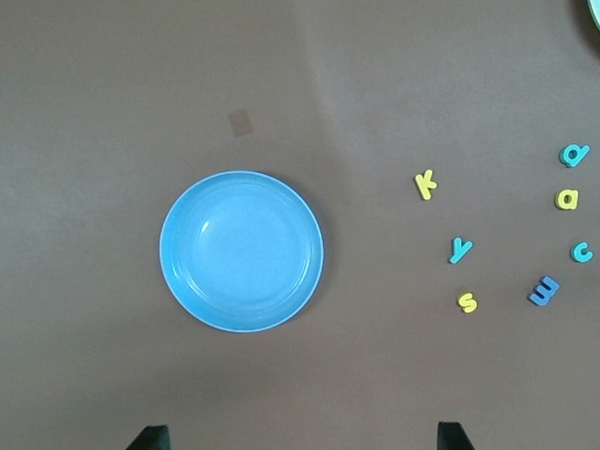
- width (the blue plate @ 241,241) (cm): 19.7
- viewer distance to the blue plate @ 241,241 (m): 0.563
